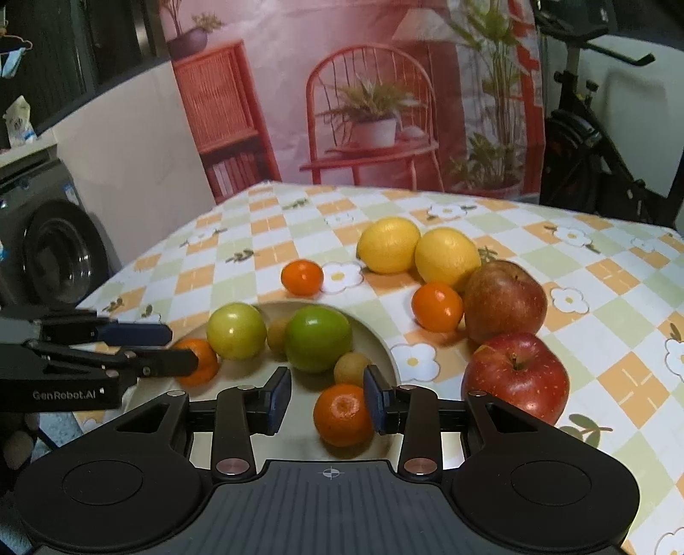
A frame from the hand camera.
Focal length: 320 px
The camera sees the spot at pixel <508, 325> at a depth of 0.179 m.
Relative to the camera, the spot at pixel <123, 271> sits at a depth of 0.480 m.
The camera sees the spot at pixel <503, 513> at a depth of 0.039 m.
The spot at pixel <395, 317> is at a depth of 0.269 m.
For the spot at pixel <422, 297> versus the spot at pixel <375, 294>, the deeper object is the spot at pixel <375, 294>.
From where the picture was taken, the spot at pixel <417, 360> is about 0.226 m away.
